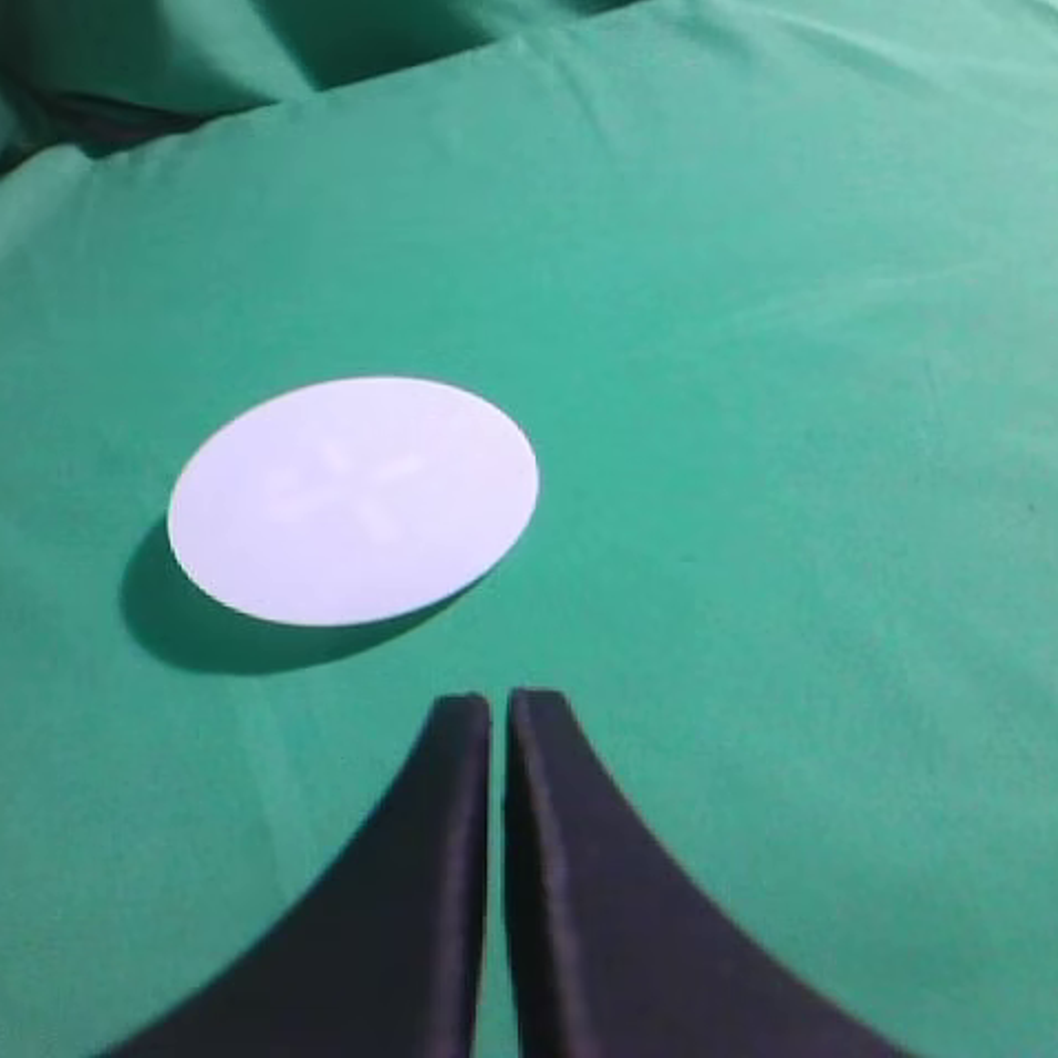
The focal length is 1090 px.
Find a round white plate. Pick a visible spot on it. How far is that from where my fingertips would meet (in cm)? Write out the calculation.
Where the fingertips would meet: pixel (503, 775), depth ≈ 12.0 cm
Round white plate: pixel (353, 503), depth ≈ 34.4 cm
Ahead = object depth − fingertip depth = 34.4 − 12.0 = 22.4 cm
Right of the fingertips ≈ -4.3 cm
Down from the fingertips ≈ -2.7 cm
Total distance = √(ahead² + right² + down²) = √(22.4² + (-4.3)² + (-2.7)²) = 23.0 cm
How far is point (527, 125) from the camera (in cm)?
56.6
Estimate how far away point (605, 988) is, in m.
0.067
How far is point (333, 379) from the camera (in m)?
0.417
